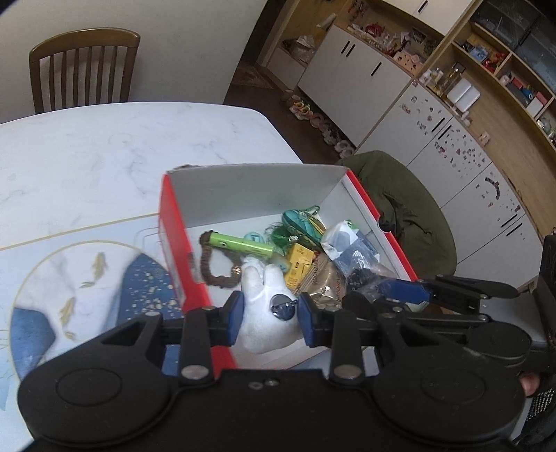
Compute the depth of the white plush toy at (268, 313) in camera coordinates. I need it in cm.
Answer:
14.5cm.
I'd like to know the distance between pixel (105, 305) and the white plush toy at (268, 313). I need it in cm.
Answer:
20.9cm.
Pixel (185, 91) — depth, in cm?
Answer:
110.9cm.
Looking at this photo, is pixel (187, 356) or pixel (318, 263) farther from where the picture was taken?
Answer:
Pixel (318, 263).
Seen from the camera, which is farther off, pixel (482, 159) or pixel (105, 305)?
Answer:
Pixel (482, 159).
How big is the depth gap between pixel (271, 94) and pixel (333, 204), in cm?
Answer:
194.6cm.
